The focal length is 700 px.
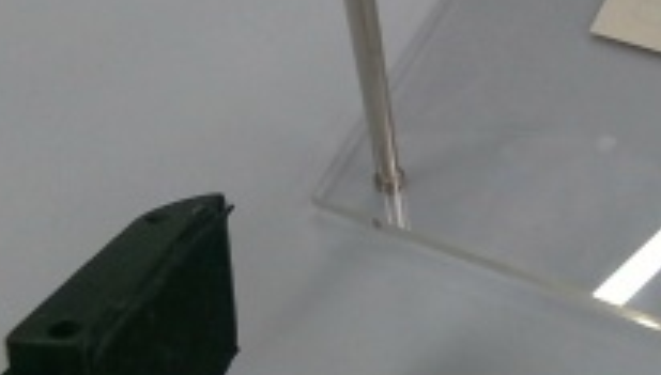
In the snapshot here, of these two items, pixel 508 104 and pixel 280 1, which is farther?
pixel 280 1

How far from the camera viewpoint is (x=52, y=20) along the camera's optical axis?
244 millimetres

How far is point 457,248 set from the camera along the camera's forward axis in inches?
6.45

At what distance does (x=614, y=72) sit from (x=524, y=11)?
36 mm

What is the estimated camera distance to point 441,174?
0.177 meters

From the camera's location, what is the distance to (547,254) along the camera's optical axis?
158mm

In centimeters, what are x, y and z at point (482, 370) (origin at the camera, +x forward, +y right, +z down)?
(14.5, 3.3, 3.9)

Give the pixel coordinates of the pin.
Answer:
[370, 75]

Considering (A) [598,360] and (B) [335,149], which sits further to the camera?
(B) [335,149]

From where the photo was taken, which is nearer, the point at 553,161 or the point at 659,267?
the point at 659,267

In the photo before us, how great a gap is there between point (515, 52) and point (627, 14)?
0.037 metres

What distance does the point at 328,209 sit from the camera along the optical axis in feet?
0.583

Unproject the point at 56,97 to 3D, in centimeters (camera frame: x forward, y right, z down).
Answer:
(22.1, -8.1, -2.7)

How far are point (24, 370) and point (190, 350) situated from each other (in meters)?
0.022

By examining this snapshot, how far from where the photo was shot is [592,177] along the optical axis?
0.168 metres

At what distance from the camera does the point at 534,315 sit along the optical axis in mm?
150

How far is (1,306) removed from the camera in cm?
17.9

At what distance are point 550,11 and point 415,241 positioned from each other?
9.1 cm
